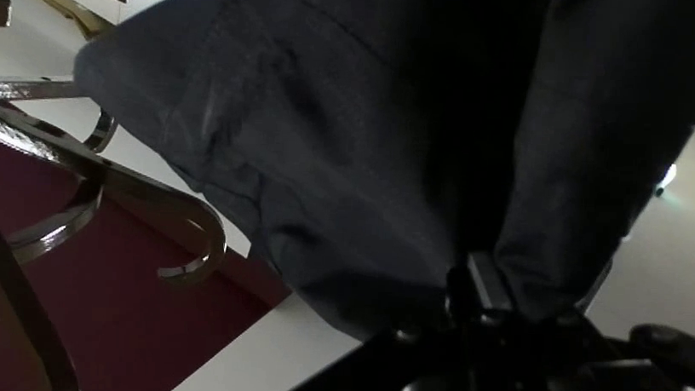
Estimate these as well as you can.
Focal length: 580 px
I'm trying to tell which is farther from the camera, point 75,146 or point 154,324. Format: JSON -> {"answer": "point 154,324"}
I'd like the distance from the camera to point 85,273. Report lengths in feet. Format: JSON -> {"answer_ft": 6.8}
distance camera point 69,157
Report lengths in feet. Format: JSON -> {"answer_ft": 1.7}
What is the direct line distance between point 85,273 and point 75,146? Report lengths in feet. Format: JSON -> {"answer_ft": 5.6}
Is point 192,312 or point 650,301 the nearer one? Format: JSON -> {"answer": "point 192,312"}
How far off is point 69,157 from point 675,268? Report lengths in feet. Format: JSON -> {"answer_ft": 13.7}
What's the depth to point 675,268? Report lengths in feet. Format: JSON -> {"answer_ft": 12.6}
